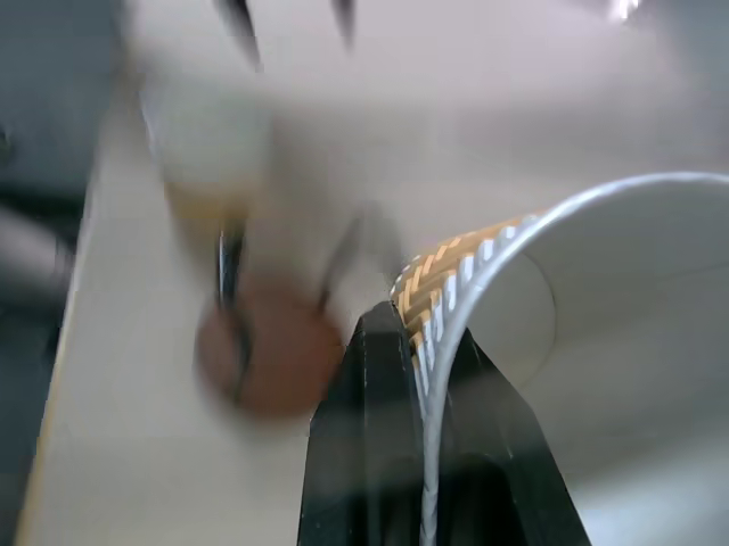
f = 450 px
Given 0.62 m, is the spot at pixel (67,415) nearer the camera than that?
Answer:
yes
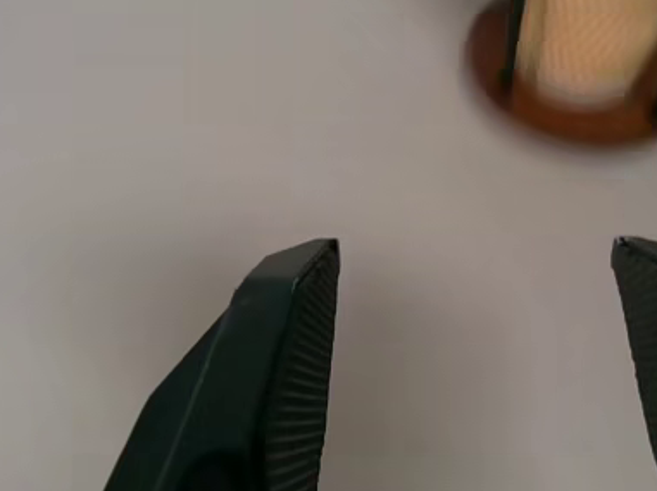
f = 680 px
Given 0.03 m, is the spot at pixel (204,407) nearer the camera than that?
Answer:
no
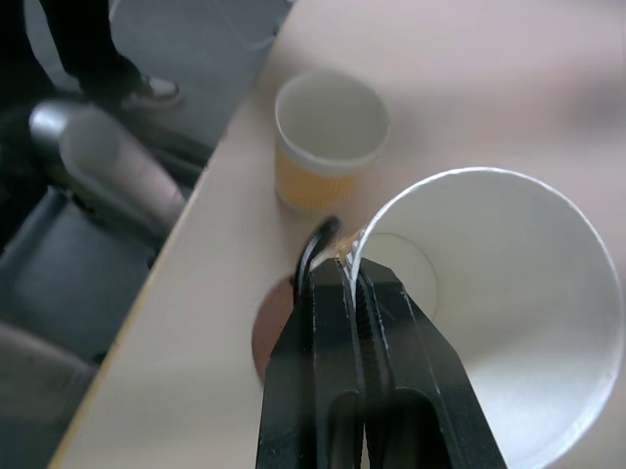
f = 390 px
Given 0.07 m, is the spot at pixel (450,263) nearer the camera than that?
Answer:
no
